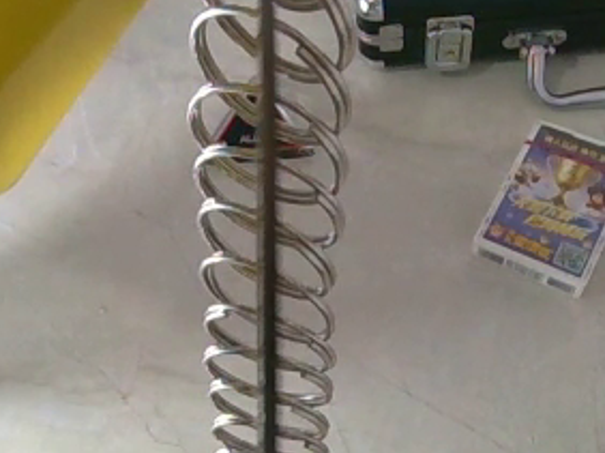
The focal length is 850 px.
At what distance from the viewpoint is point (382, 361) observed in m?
0.440

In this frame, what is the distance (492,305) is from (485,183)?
76mm

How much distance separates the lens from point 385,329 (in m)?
0.449

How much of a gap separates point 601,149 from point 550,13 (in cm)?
8.2

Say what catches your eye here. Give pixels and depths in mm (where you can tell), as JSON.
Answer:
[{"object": "small printed card", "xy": [556, 207], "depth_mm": 456}, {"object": "keyring", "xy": [241, 134]}]

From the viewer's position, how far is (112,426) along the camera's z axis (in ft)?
1.425

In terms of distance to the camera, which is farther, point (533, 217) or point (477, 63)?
point (477, 63)

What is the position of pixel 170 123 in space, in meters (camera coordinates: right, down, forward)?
(-0.084, -0.065, 0.531)

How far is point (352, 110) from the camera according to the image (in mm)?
521

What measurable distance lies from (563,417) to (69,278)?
27.6 centimetres

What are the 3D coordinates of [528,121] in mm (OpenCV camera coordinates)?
(133, -62, 505)

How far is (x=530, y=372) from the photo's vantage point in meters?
0.430

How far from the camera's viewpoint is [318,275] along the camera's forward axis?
45.8cm

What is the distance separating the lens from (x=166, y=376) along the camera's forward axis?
0.446 meters

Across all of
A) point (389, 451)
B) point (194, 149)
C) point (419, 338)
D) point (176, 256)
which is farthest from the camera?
point (194, 149)

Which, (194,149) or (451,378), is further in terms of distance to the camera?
(194,149)

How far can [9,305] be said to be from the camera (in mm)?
476

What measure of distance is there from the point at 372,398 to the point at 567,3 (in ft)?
0.801
